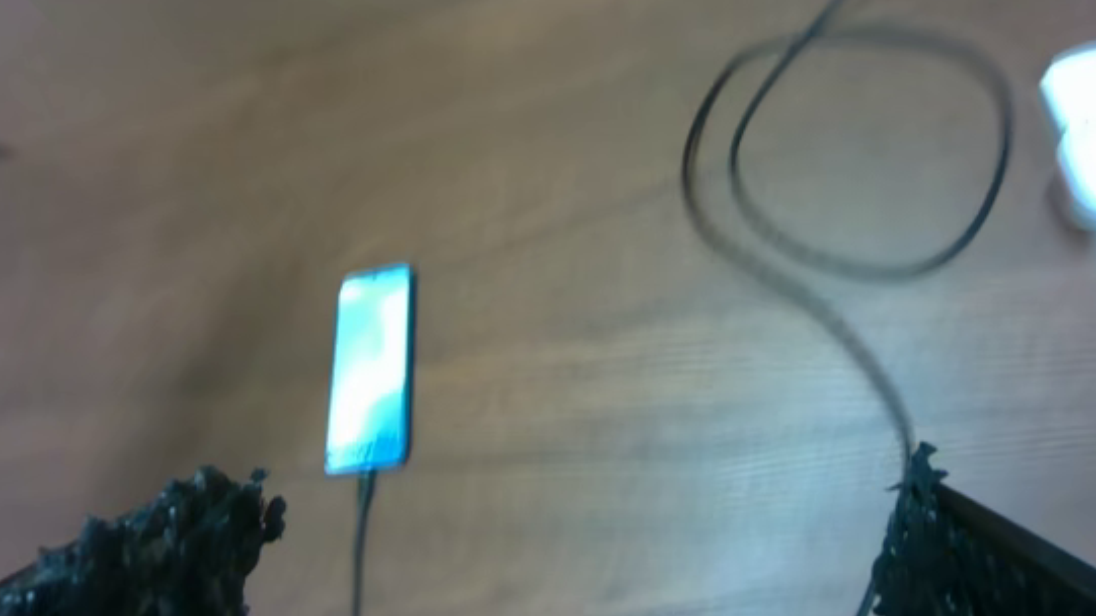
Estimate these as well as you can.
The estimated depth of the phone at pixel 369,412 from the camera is 51.3cm.
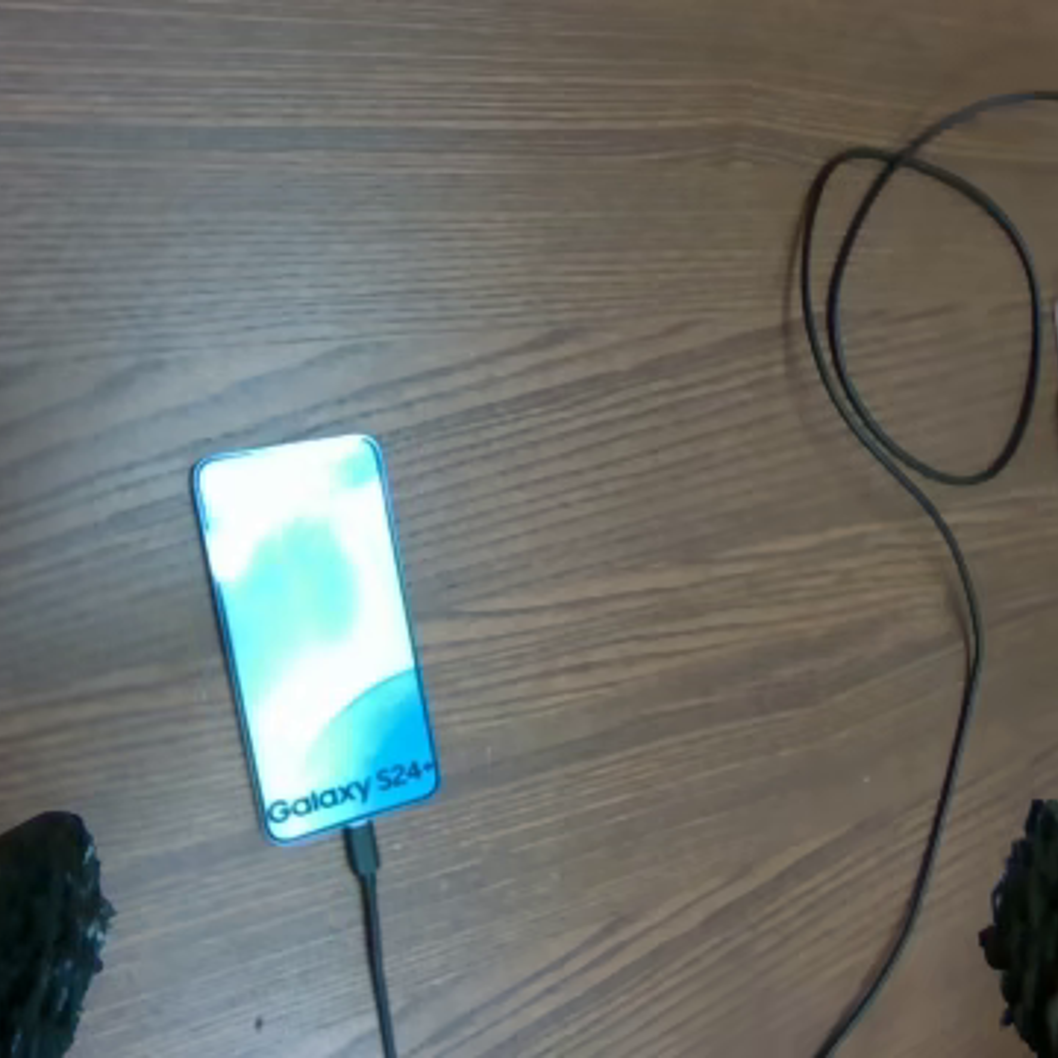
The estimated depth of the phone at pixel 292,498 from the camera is 38.8cm.
